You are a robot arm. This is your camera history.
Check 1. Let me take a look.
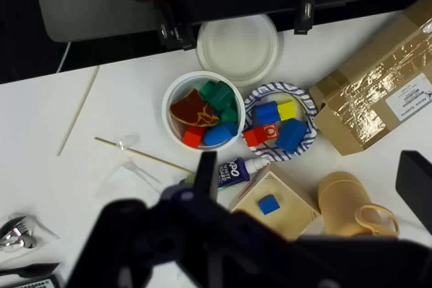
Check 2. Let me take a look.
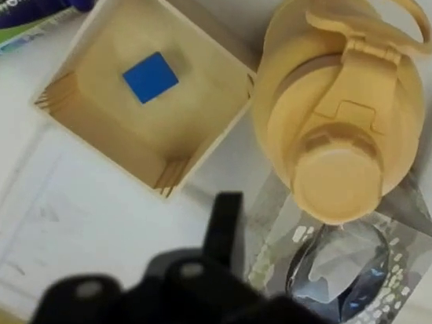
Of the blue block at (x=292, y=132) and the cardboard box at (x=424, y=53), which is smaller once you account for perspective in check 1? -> blue block
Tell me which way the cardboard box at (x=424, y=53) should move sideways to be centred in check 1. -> left
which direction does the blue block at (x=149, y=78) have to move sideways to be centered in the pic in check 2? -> right
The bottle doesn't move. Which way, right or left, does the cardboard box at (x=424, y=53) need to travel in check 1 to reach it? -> left
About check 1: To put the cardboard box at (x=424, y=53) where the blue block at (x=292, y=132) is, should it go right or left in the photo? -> left
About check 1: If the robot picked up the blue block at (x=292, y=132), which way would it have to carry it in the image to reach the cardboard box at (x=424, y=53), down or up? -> up
